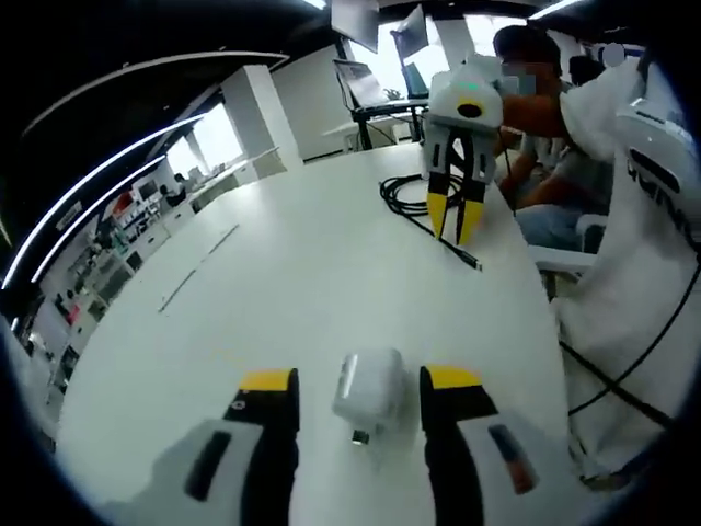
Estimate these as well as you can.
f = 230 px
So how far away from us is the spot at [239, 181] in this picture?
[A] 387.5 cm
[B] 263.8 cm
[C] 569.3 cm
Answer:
[B] 263.8 cm
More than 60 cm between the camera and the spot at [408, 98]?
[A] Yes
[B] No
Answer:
[A] Yes
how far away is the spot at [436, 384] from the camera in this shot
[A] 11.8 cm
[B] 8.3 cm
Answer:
[B] 8.3 cm
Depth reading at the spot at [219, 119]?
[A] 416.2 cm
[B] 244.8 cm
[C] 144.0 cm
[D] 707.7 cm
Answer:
[A] 416.2 cm
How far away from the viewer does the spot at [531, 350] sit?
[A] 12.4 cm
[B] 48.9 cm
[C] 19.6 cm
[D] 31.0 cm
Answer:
[A] 12.4 cm
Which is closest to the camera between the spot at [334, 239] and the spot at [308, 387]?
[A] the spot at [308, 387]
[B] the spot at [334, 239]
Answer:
[A] the spot at [308, 387]
